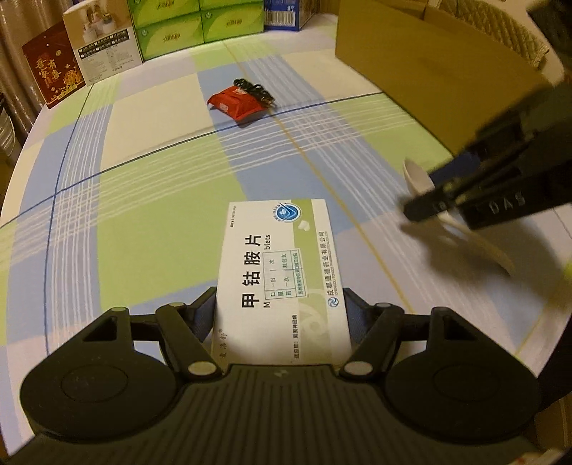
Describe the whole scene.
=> A table is covered with a cloth striped in pale green, blue and white, with a white labelled container between the black jaws of a gripper in front. Several boxes stand along the far edge, and a small red and black item lies on the cloth. On the right there is a brown cardboard box and another black gripper near a slim white object.
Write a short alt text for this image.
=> Robot gripper at a white labelled container on a striped tablecloth.
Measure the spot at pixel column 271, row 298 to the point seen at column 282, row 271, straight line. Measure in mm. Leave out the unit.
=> 16
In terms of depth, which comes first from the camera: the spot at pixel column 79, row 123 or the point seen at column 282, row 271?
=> point seen at column 282, row 271
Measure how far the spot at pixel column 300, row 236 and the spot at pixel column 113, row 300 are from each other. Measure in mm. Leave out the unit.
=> 147
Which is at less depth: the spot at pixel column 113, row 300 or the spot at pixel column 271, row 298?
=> spot at pixel column 271, row 298
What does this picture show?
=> A black gripper is at a white container with a green and white label, above a table with a striped cloth.
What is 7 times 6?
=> 42
